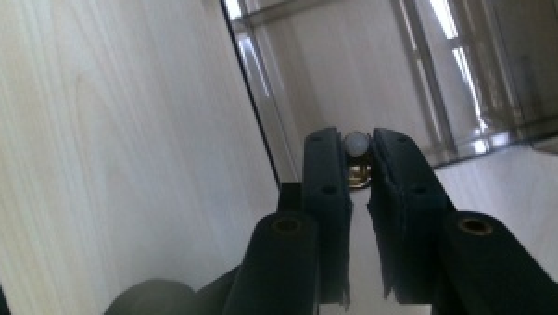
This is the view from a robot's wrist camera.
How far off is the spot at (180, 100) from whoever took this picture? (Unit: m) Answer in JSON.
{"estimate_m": 0.178}
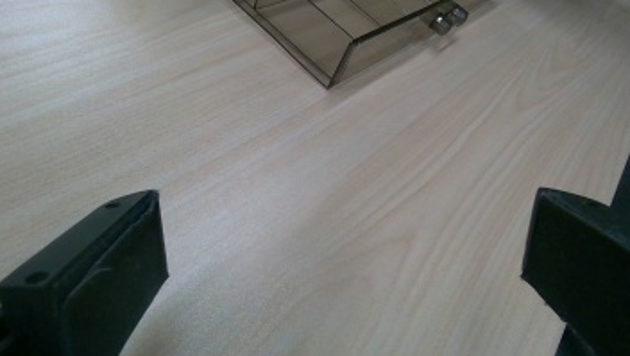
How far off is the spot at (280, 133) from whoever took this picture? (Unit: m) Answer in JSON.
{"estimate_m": 0.172}
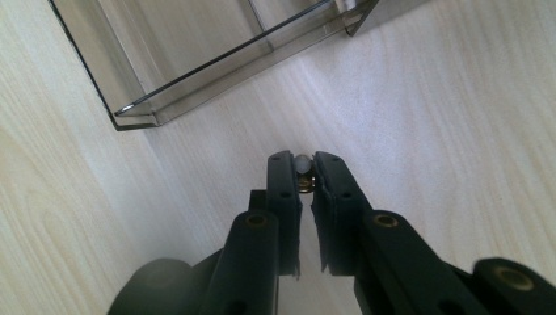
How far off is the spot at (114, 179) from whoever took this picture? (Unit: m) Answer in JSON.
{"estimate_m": 0.142}
